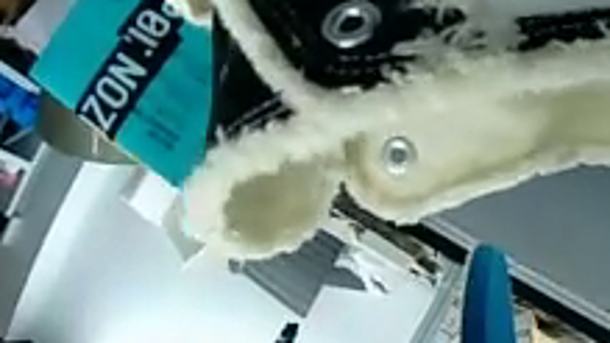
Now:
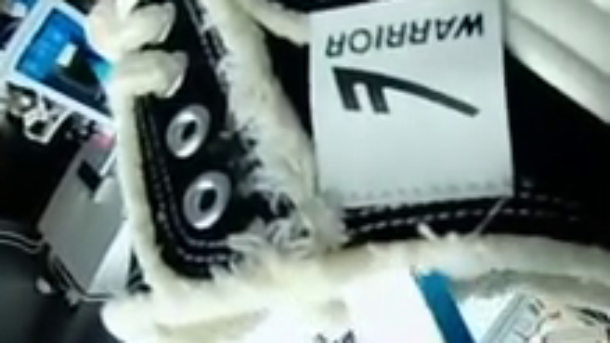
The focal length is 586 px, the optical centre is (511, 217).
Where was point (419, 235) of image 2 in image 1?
[594, 33]
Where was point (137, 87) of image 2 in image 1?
out of view
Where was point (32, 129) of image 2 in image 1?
out of view
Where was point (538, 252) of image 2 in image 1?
out of view
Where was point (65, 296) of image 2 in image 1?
out of view
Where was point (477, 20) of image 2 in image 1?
out of view
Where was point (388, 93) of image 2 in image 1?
out of view
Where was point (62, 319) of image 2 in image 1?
out of view
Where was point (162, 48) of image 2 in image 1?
out of view
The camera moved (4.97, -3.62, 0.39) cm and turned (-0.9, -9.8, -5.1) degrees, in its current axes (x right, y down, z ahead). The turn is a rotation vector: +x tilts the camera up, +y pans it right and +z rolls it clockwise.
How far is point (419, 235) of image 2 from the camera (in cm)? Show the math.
Match in image 1: (594, 33)
Lens distortion: too large to triangulate
Estimated depth ≈ 9.5 cm
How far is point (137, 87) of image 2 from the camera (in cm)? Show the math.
Match in image 1: out of view, so can't triangulate
Estimated depth ≈ 11.3 cm
